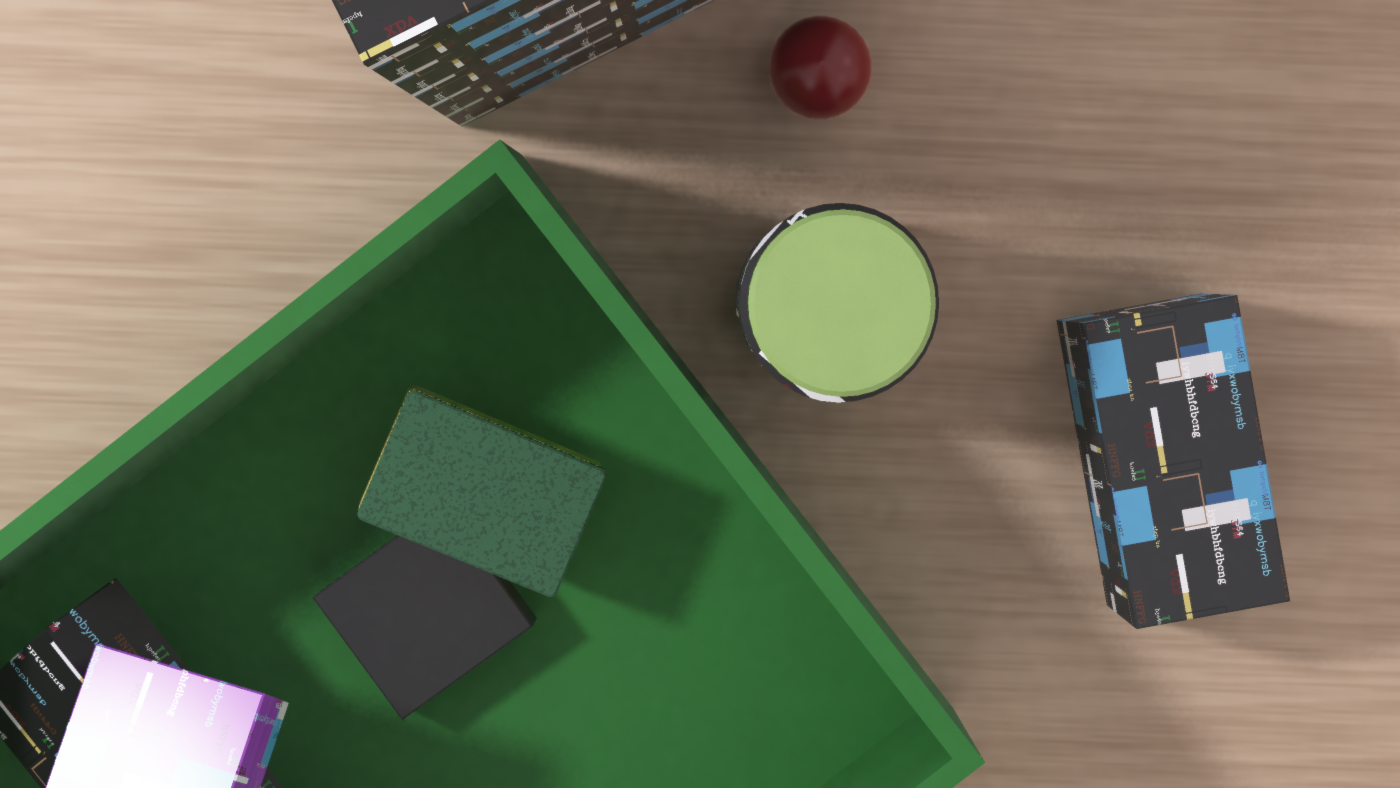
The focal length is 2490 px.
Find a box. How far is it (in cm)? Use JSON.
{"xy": [1173, 459], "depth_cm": 98.8}
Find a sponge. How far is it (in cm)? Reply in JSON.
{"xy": [482, 491], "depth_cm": 99.9}
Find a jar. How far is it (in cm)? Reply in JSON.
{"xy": [838, 302], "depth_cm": 92.0}
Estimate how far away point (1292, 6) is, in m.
1.05
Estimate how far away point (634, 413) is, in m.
1.06
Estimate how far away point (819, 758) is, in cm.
106.5
